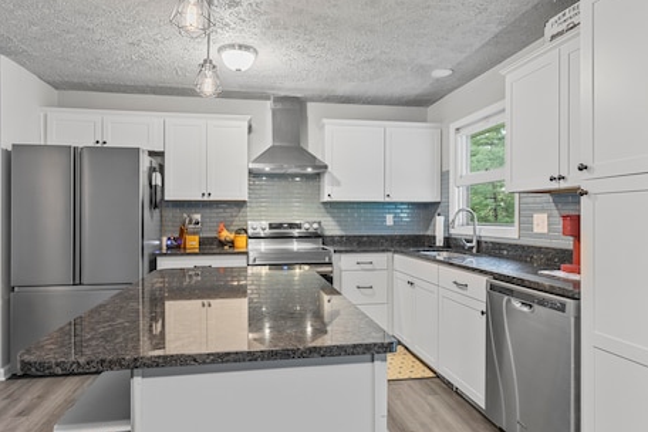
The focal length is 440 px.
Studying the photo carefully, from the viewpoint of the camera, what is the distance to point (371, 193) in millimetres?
4639

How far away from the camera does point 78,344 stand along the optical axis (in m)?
1.06

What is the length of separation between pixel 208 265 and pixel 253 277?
188cm

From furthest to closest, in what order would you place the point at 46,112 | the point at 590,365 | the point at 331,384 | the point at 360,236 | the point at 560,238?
the point at 360,236
the point at 46,112
the point at 560,238
the point at 590,365
the point at 331,384

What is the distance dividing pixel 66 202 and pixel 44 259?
1.59 ft

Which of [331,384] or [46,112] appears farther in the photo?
[46,112]

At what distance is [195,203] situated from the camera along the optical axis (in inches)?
181

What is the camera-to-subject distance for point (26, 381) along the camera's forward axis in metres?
3.28

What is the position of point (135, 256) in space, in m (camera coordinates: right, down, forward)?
(-1.55, 0.34, 3.55)

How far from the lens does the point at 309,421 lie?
1150 millimetres

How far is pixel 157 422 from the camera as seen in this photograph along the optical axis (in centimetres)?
107

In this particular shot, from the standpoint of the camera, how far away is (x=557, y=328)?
1983 millimetres

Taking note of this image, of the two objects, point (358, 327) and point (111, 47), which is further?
point (111, 47)

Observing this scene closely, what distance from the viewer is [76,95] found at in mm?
4443

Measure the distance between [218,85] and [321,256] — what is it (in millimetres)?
2325

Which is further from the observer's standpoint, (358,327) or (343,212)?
(343,212)

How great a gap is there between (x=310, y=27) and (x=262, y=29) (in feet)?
1.09

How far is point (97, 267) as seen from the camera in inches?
137

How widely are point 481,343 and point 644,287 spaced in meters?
1.20

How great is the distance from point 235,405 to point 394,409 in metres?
1.94

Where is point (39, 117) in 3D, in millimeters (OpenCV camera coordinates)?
(-2646, -914, 4015)

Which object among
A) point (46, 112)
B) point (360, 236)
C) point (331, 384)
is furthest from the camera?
point (360, 236)

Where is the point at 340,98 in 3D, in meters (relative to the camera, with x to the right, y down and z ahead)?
(0.17, -1.27, 4.77)
